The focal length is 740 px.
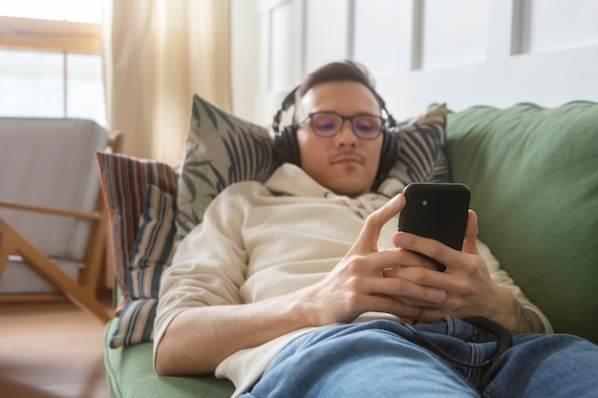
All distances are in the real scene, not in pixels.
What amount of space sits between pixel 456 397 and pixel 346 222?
694 millimetres

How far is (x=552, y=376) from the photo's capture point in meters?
0.92

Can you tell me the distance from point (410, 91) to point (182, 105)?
4.82 feet

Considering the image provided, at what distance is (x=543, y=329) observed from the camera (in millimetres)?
1192

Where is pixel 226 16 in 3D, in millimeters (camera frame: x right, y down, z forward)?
(-341, -864, 3500)

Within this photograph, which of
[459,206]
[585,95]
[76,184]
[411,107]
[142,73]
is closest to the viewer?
[459,206]

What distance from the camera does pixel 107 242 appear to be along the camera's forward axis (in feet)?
11.6

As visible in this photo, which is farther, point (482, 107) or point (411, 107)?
point (411, 107)

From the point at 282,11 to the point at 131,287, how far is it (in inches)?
84.6

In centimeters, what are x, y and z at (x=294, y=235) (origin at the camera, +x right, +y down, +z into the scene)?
(-1, 7, 136)

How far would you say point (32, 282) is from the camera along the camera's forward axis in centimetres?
250

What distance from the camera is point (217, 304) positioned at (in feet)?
4.13

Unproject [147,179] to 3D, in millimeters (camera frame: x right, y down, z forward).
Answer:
(-364, -46, 1779)

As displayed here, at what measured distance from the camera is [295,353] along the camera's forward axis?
36.8 inches

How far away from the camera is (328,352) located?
0.87 metres

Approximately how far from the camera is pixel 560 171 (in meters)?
1.26

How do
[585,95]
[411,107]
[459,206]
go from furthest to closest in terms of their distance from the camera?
[411,107] → [585,95] → [459,206]

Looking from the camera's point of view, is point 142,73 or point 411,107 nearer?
point 411,107

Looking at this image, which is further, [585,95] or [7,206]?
[7,206]

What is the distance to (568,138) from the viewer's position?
1.26m

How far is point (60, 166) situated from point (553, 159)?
2093 millimetres

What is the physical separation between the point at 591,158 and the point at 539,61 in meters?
0.51

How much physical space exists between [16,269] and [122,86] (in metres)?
1.14
